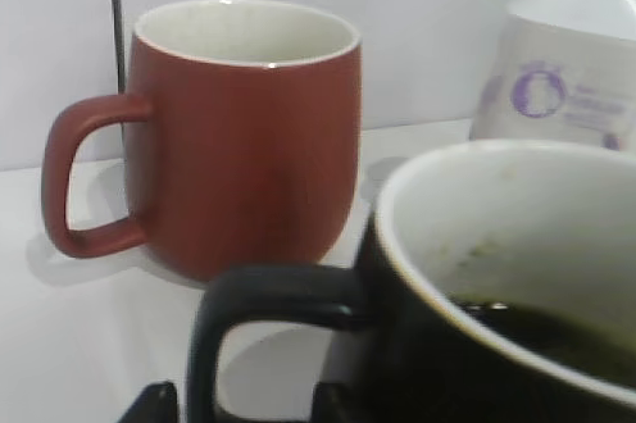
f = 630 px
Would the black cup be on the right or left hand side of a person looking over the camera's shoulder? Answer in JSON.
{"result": "right"}
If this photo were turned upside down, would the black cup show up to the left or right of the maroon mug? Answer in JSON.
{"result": "left"}
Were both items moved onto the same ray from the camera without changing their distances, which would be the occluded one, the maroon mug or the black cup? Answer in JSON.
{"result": "the maroon mug"}
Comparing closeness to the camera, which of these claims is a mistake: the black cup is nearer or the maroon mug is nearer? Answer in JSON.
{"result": "the maroon mug is nearer"}
